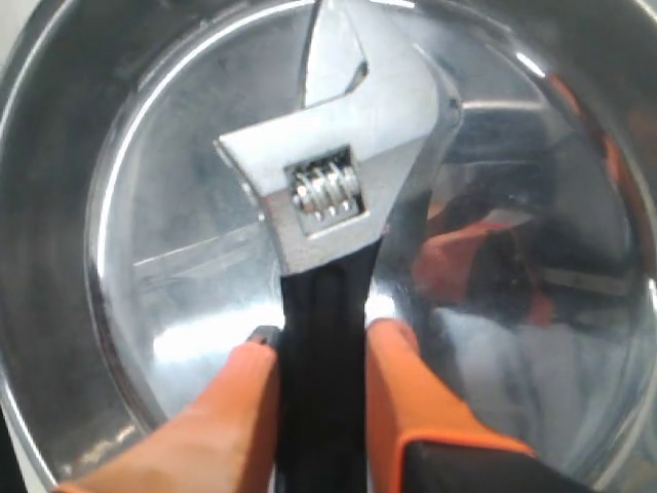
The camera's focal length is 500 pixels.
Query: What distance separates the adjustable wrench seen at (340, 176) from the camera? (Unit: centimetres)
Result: 10.4
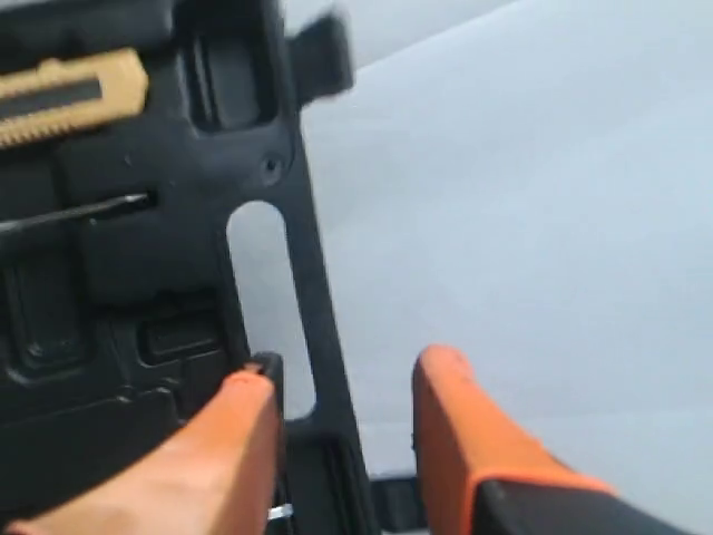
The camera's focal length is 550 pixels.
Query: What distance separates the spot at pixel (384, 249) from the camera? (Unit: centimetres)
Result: 33.7
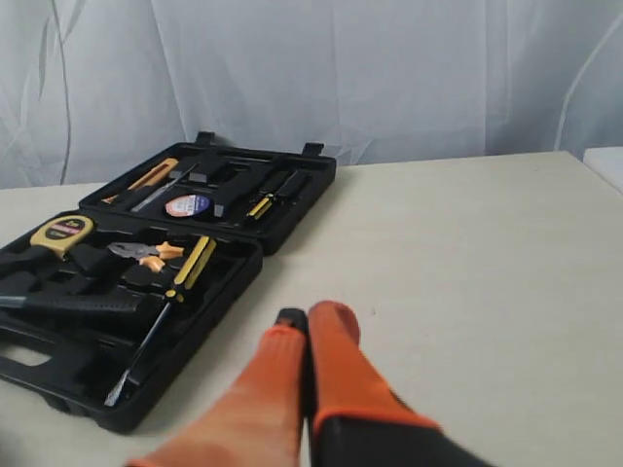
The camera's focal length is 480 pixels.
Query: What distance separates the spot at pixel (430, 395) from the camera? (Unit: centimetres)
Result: 34.1
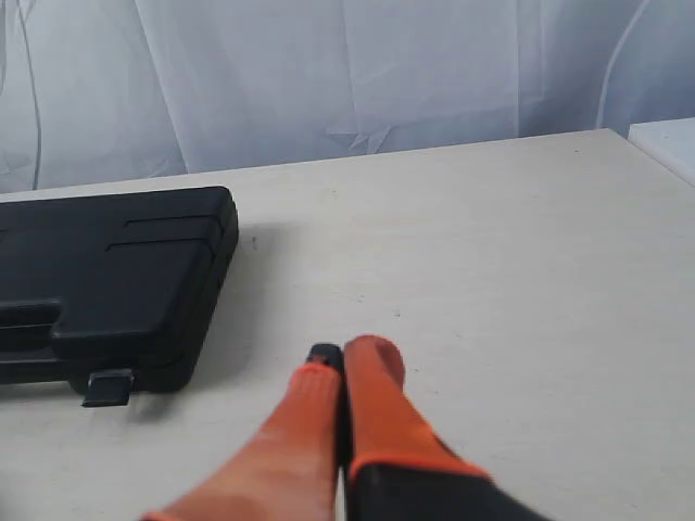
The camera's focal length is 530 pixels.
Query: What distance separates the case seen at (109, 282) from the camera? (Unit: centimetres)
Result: 38.7
